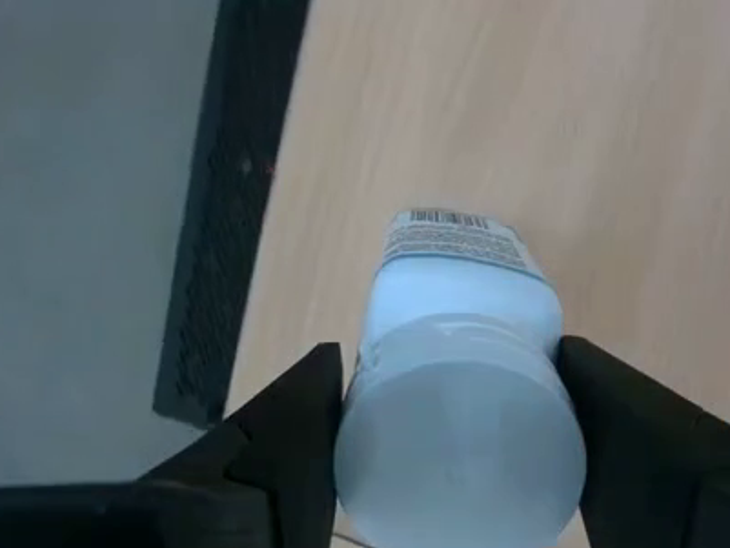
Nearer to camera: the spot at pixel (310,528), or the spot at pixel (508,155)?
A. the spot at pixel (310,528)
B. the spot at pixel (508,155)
A.
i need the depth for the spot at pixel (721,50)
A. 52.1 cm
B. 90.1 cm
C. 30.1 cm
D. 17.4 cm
D.
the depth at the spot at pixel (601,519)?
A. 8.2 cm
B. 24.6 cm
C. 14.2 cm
A.
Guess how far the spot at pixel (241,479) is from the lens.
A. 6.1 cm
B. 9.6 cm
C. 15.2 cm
A.
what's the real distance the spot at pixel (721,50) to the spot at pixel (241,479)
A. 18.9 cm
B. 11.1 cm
A.
